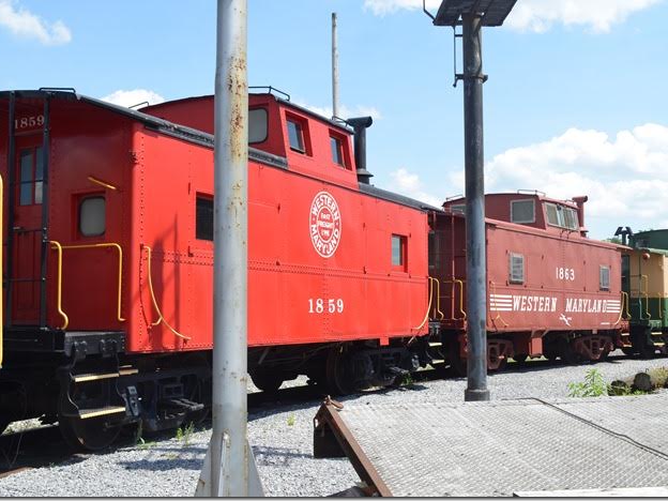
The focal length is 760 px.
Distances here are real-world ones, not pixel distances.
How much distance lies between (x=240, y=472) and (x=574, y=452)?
2.08 meters

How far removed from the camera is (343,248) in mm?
10908

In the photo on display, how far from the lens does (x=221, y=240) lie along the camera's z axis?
468cm

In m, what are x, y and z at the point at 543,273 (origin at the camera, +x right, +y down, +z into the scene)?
(4.85, 0.53, 17.57)

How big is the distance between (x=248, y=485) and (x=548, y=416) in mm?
2268

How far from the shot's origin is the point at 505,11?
939 centimetres

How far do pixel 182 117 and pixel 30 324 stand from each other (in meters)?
4.12

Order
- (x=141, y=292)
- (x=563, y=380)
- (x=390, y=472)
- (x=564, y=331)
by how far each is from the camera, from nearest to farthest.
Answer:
(x=390, y=472) < (x=141, y=292) < (x=563, y=380) < (x=564, y=331)

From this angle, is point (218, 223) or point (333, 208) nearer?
point (218, 223)

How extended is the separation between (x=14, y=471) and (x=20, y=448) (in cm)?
155

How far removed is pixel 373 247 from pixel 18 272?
5.49m

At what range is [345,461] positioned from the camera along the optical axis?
6.65 metres

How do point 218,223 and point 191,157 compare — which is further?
point 191,157

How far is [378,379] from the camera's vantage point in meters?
12.6

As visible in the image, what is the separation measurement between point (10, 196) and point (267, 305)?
10.4 ft

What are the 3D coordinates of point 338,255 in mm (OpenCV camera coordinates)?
(69, 69, 10798)

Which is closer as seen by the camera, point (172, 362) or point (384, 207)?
point (172, 362)

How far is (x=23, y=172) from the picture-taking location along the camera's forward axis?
8181mm

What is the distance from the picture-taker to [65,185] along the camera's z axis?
8.02 m

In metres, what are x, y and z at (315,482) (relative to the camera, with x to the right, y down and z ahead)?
(-0.15, 1.82, 5.94)

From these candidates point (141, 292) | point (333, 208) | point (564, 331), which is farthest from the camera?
point (564, 331)

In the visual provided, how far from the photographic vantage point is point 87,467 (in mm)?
6745

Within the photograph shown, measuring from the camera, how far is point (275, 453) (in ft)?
23.3
